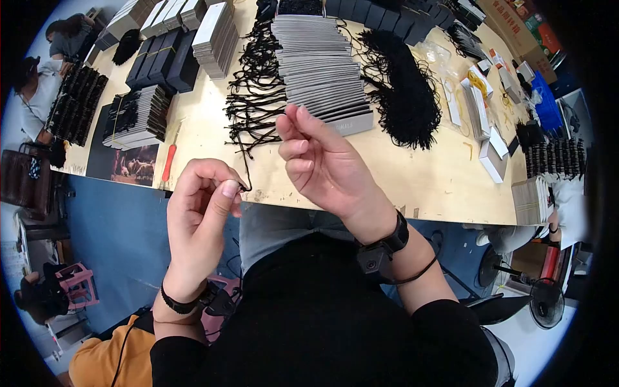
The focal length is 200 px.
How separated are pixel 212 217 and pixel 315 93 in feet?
0.78

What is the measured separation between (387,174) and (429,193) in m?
0.10

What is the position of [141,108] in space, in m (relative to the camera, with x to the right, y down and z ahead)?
(-0.262, -0.143, 0.235)

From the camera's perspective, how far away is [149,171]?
0.29 m

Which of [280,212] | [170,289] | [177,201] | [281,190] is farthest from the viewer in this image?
[280,212]

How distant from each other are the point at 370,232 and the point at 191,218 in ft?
0.60

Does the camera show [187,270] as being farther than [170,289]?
No

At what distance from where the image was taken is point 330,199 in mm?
198

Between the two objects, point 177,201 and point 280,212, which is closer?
point 177,201

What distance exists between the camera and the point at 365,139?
11.91 inches

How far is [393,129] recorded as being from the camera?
0.989 feet

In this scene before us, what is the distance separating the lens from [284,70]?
0.29 meters

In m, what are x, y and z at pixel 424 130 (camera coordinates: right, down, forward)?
(0.239, -0.115, 0.302)

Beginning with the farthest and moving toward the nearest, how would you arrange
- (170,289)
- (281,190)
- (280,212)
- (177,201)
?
(280,212), (281,190), (170,289), (177,201)

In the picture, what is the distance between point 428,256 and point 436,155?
0.19m

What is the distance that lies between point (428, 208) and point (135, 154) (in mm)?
571

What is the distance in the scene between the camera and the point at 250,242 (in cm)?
43.9

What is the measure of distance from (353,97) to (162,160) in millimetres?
345

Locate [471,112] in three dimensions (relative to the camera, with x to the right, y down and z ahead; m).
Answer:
(0.418, -0.192, 0.305)

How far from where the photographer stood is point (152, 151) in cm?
29.7

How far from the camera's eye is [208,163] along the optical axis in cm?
14.7

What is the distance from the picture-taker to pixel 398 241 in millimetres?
214
